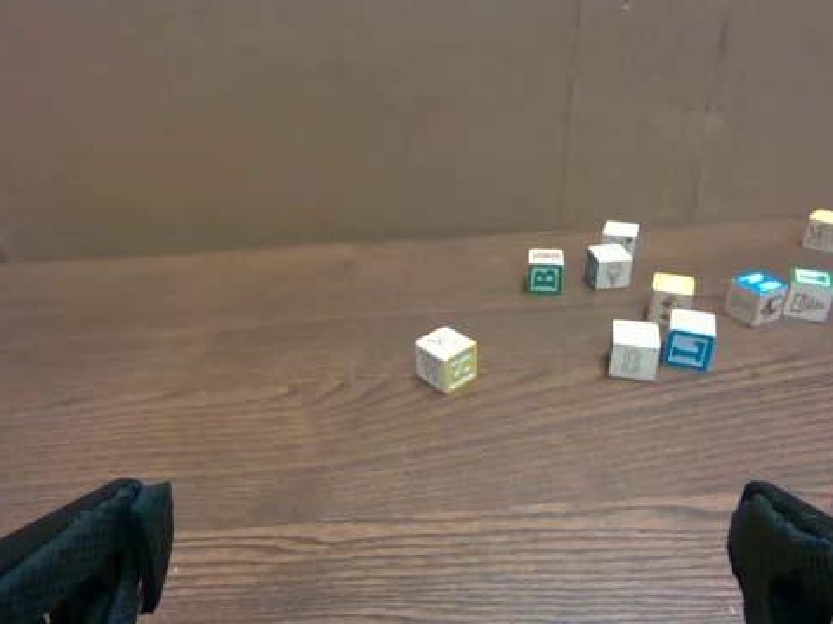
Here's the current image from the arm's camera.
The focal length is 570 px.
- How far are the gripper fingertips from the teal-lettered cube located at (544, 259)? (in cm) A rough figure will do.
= 41
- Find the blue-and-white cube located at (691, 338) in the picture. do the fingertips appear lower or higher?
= lower
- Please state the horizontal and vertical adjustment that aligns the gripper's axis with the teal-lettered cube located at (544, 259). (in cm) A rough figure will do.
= 10 to the right; 10 down
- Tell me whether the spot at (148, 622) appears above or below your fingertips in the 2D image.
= below
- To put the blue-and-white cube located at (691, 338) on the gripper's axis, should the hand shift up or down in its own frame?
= down
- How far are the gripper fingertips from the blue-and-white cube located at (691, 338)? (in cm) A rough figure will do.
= 34
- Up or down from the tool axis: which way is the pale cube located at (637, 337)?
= down
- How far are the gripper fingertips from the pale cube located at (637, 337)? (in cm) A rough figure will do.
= 32
